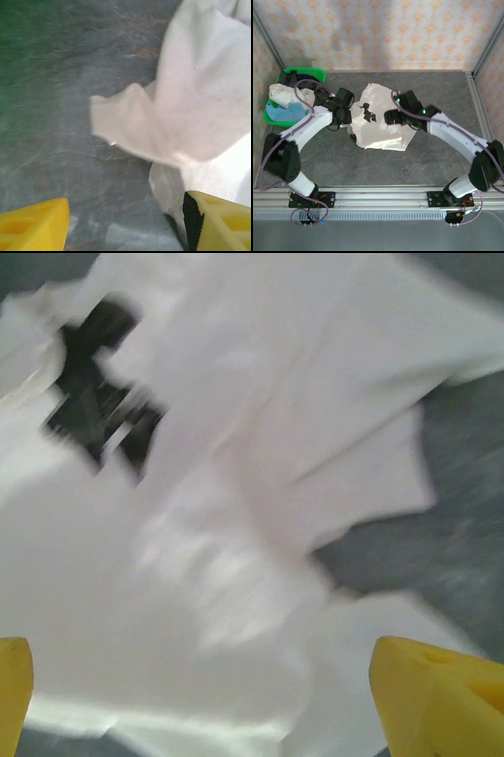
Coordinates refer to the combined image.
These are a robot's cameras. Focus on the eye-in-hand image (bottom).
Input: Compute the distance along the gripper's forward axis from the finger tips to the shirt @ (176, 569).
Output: about 148 millimeters
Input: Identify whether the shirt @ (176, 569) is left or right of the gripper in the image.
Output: left
